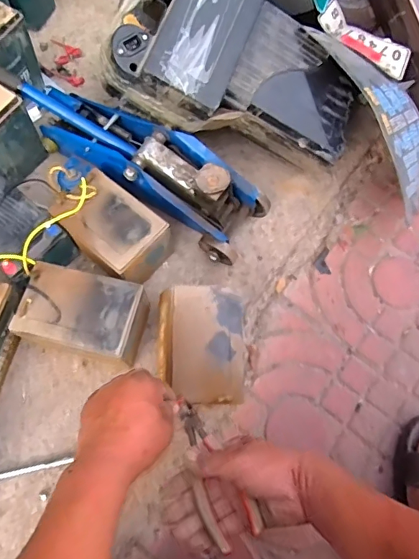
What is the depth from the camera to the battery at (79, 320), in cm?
65.0
